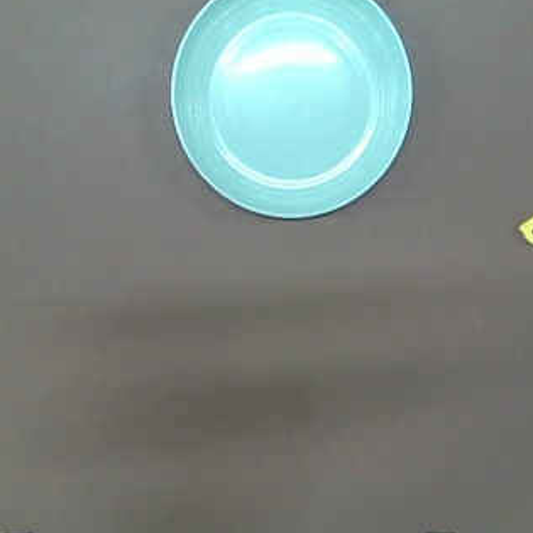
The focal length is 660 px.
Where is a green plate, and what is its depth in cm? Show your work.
Location: (293, 76)
Edge pixels: (171, 93), (412, 93)
Span in pixels = 412 − 171 = 241 px
Physical span ≈ 19.7 cm
Depth = focal length × physical span ÷ span in pixels = 660 × 19.7 ÷ 241 = 54.0 cm
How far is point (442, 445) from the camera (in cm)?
64.0
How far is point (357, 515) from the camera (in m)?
0.656
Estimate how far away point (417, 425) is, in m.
0.634
